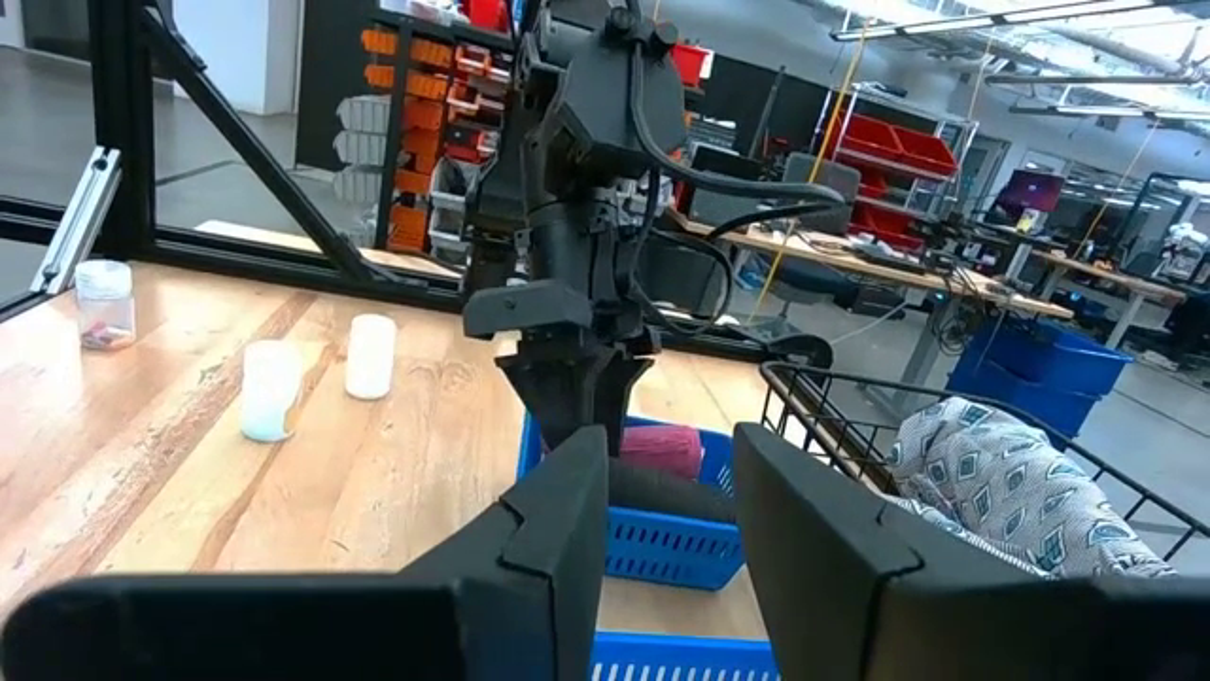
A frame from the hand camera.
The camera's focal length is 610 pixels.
Input: To grasp the small white bottle seen at (371, 333), what opening width is needed in inches?
Output: 1.3 in
Input: Determine the distance from the grey-blue patterned cloth seen at (976, 464) to the small white bottle seen at (371, 333). Give it in inches.
Output: 17.1 in
Input: Could you tell me how long the small white bottle seen at (371, 333) is in the real world in inches?
Output: 2.7 in
Input: I want to know how far the grey-blue patterned cloth seen at (976, 464) is from the camera. Give it in inches.
Output: 14.9 in
